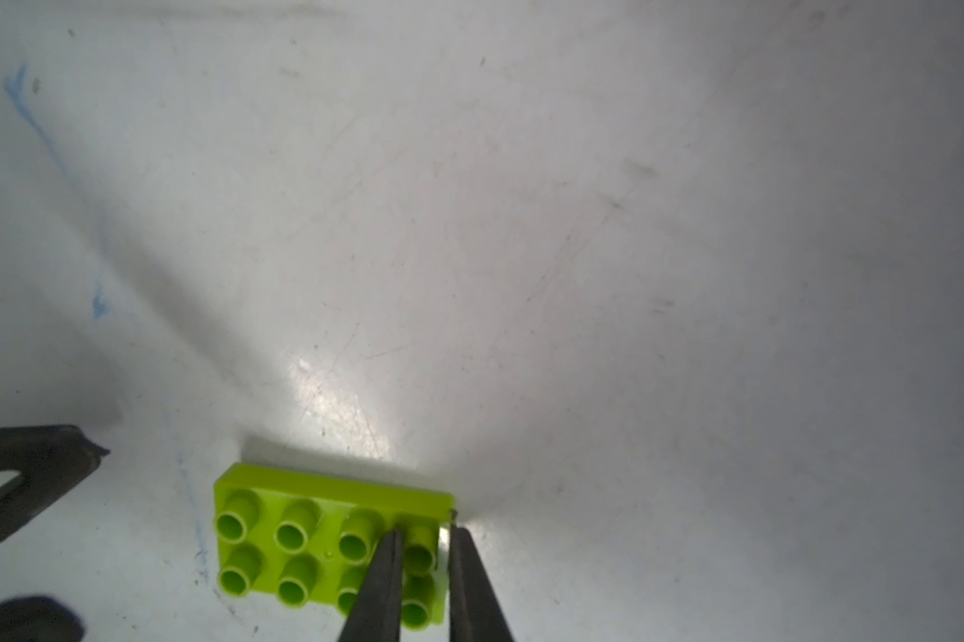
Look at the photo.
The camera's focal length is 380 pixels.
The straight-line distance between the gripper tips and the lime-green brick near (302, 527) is 3.3 centimeters.
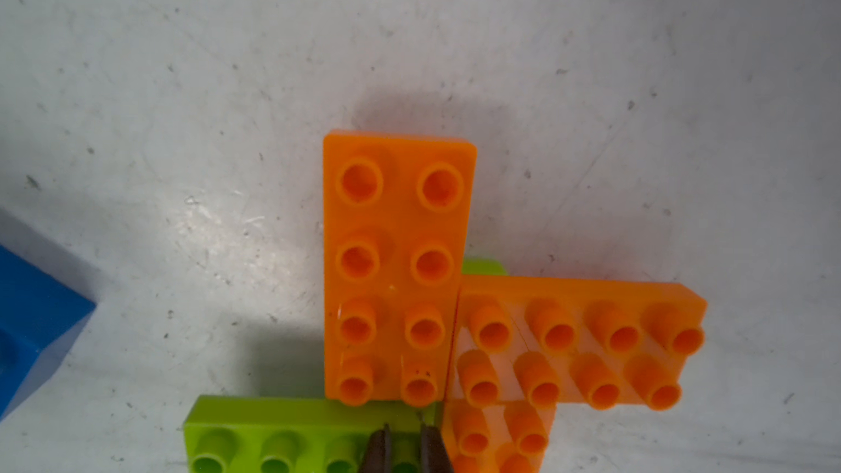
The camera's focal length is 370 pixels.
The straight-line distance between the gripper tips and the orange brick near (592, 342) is 5.3 centimeters.
